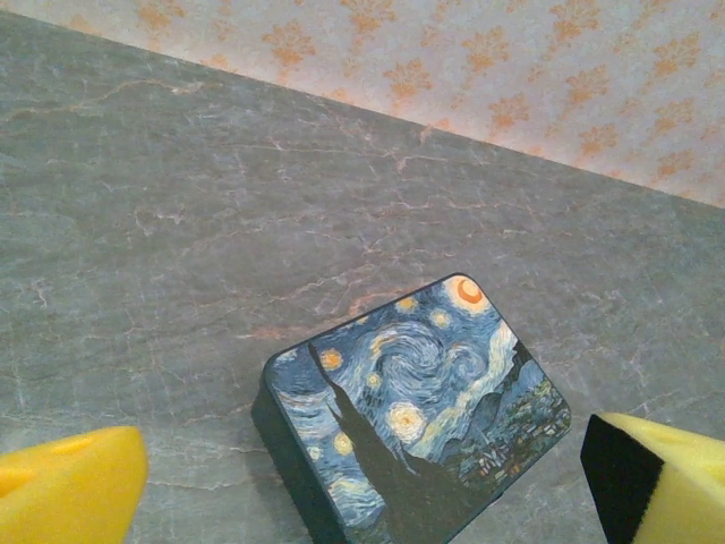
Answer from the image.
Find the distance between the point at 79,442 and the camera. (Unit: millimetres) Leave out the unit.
82
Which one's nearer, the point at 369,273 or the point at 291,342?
point at 291,342
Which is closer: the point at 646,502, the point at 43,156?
point at 646,502
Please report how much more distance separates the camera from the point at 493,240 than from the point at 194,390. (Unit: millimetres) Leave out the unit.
181
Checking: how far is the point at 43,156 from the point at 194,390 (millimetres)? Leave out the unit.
232
